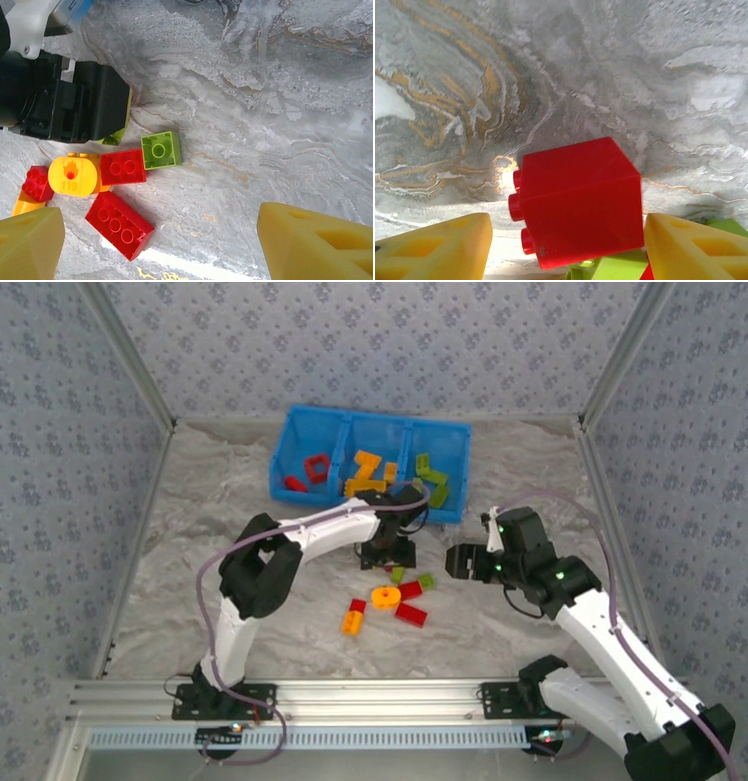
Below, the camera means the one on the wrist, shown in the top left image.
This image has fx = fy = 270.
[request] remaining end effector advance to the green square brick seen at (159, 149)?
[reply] About 0.145 meters
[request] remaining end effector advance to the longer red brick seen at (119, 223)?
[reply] About 0.115 meters
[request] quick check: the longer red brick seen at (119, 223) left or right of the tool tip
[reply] Left
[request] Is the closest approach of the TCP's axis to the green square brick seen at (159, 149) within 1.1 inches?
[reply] No
